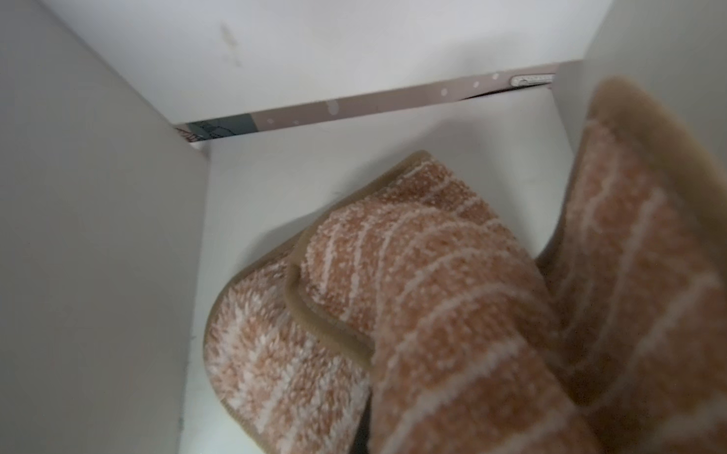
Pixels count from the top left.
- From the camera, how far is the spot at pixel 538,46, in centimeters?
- The depth is 11.3 cm.
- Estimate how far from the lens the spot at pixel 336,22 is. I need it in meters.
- About 0.102 m.
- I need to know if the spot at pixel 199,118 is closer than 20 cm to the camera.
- Yes.
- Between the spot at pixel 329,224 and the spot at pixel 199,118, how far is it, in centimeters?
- approx 7.0 cm
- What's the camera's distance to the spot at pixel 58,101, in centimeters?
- Depth: 9.6 cm.
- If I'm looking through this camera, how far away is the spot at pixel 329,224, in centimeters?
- 11.7 cm or so.
